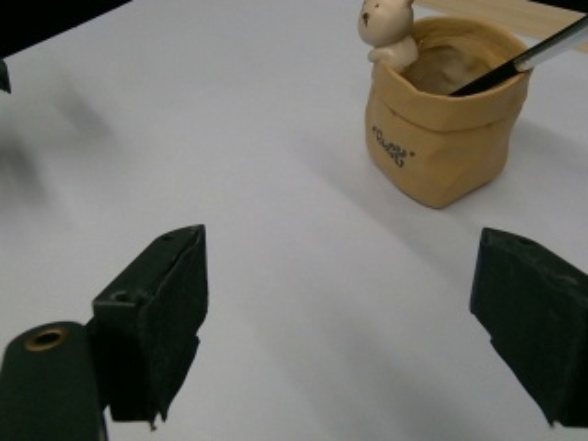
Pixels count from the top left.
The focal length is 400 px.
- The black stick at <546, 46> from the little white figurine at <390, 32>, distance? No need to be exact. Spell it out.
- sixty-six millimetres
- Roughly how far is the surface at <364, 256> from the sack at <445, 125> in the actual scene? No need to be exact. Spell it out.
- seventy-nine millimetres
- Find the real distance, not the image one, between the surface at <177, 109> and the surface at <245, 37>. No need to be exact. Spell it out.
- one hundred eighteen millimetres
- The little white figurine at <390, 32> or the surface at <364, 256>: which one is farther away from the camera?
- the surface at <364, 256>
